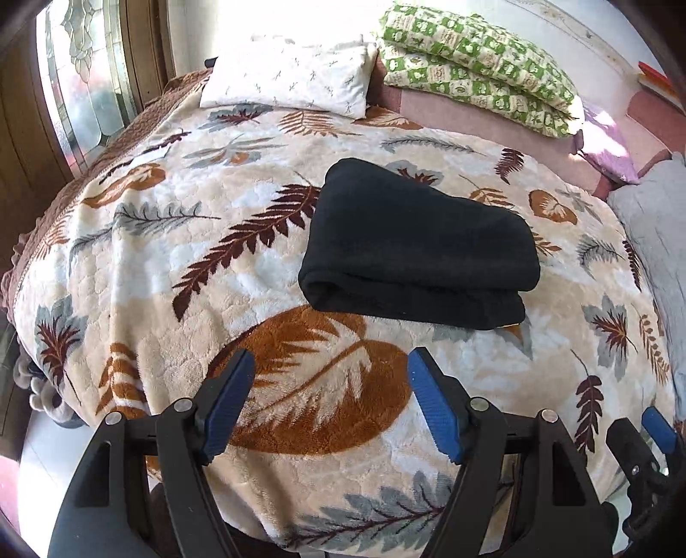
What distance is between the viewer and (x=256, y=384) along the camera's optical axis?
0.157 m

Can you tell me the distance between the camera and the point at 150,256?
0.218 m

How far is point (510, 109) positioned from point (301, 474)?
68.7 centimetres

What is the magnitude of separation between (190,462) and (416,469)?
14.5 centimetres

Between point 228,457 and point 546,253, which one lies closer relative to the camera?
point 228,457

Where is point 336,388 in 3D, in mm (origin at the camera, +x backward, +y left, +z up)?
(-163, -4, -70)

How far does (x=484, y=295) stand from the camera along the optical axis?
17.4cm

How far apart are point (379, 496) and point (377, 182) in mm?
245

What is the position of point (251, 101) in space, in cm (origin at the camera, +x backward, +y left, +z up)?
(-46.1, 17.2, 39.3)

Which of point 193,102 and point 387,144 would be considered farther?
point 193,102

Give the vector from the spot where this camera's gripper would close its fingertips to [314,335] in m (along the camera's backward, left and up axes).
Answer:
(-0.054, 0.011, -0.004)

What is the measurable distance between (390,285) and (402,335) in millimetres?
43

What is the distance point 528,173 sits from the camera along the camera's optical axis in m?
0.431

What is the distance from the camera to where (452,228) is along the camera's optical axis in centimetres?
19.5

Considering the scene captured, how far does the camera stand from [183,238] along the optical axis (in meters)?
0.237

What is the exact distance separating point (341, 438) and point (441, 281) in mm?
123

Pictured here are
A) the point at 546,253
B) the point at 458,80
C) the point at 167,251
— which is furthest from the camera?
the point at 458,80

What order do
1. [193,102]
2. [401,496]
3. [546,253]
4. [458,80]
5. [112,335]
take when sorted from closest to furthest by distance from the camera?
1. [401,496]
2. [112,335]
3. [546,253]
4. [458,80]
5. [193,102]

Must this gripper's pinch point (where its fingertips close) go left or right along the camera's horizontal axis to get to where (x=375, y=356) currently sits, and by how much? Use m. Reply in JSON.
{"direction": "right", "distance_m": 0.032}

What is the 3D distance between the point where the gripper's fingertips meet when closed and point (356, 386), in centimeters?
5.2

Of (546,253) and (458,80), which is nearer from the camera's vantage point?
(546,253)

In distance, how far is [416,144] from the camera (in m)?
0.427

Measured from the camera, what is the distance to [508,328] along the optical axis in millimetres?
199

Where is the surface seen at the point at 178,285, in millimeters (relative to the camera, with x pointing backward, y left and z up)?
(-200, 130, -4)

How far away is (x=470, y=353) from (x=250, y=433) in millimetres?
171

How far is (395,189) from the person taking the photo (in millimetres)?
218

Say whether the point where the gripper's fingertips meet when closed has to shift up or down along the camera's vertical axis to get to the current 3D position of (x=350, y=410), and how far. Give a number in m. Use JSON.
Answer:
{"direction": "down", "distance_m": 0.047}
